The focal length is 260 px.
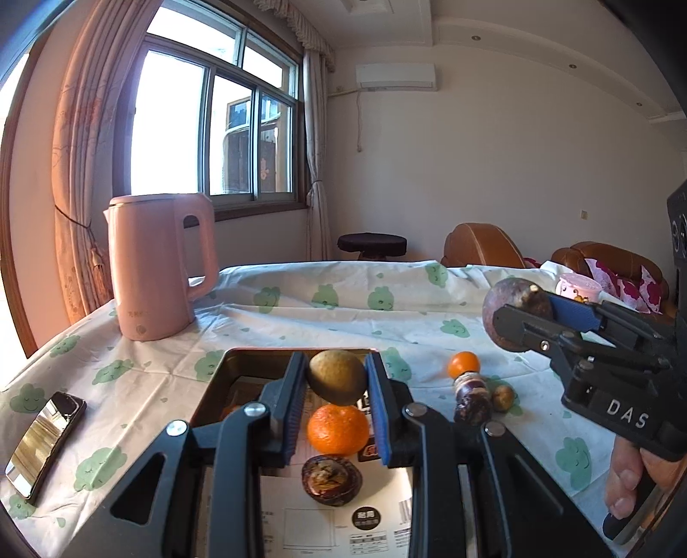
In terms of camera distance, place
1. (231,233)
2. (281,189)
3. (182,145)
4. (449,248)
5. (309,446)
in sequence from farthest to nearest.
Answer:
(281,189) > (449,248) > (231,233) > (182,145) > (309,446)

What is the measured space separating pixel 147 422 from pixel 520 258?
1.56m

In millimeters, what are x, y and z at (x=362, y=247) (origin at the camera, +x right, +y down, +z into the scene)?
(213, -377, 2074)

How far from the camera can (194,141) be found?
1.14 m

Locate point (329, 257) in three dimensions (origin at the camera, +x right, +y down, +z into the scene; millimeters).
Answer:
(-62, -353, 2513)

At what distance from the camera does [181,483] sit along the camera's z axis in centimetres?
4.6

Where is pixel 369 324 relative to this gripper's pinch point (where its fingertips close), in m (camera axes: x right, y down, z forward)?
(0.049, 0.010, 0.254)

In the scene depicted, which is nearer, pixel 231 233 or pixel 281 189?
pixel 231 233

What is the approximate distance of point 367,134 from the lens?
223.7 cm

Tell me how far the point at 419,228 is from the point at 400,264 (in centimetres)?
211.6

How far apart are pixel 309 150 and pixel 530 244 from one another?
2304mm

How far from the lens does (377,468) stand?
0.16 metres

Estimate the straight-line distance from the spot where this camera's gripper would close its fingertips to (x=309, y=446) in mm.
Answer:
105

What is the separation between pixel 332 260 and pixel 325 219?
0.41 m

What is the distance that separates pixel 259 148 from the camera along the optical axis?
164.2cm

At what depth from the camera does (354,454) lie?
0.18m

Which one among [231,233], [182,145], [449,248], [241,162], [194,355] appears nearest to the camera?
[194,355]

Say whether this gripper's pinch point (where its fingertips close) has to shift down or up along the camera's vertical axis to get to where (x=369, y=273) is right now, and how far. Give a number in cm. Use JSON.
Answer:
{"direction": "up", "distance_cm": 7.1}

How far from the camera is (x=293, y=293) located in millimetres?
437

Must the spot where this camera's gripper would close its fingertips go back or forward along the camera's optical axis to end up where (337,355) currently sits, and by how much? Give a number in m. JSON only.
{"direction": "back", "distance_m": 0.021}

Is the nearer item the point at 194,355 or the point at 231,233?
the point at 194,355

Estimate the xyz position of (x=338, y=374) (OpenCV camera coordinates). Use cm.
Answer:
(0.1, 3.3, 10.4)

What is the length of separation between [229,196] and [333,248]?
129.0 centimetres

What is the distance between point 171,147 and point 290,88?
5.104ft

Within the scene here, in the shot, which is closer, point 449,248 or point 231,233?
point 231,233

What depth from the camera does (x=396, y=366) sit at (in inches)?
11.31

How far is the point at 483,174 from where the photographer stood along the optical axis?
2.02 metres
